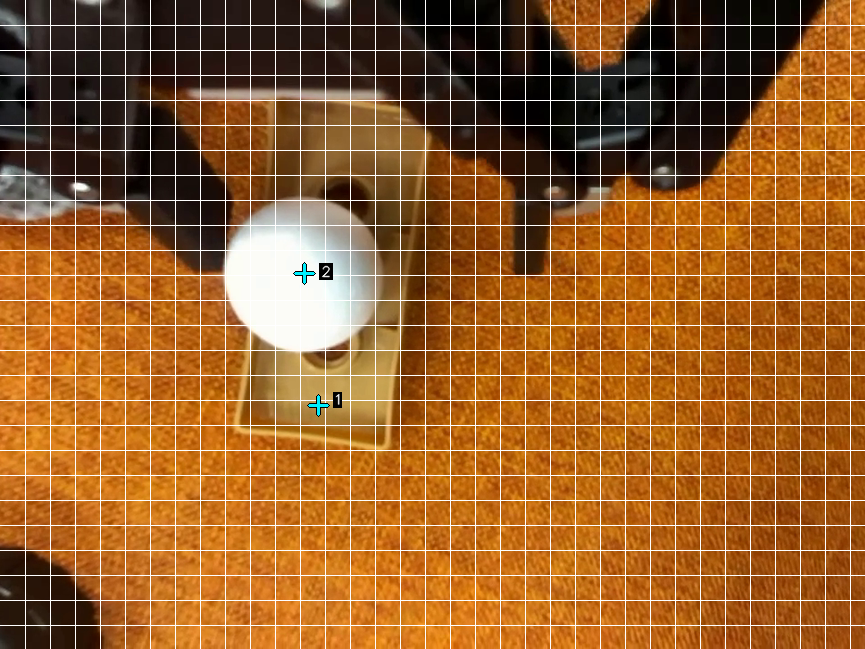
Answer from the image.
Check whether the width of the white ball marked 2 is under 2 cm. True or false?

False

